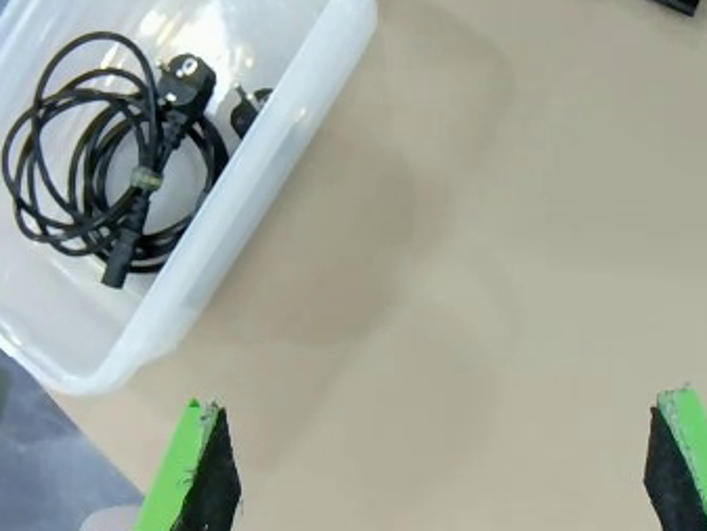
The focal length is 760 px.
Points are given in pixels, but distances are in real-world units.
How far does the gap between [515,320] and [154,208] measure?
262mm

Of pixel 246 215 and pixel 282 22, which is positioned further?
pixel 282 22

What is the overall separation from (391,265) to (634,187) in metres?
0.17

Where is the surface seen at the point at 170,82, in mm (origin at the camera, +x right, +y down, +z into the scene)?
(-118, -115, 470)

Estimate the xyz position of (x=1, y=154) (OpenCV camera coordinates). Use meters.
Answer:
(-0.257, -0.076, 0.509)

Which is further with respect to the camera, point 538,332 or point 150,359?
point 150,359

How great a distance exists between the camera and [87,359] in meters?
0.46

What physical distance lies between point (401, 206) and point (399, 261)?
0.04 m

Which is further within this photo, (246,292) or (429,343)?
(246,292)

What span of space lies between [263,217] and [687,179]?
0.29m

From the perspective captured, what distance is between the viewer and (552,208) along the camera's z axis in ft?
1.56

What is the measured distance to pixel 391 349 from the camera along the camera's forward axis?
19.64 inches

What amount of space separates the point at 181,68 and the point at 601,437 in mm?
358

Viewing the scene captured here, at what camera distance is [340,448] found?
1.655 ft

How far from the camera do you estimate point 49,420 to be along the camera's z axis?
1.61 metres

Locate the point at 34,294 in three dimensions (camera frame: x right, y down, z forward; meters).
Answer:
(-0.226, 0.023, 0.507)

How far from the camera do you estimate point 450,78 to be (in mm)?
497

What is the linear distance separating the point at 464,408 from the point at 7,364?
1.46 m

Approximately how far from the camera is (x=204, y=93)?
0.47 metres

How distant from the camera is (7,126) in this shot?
0.50 meters

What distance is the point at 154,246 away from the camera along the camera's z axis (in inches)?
19.91
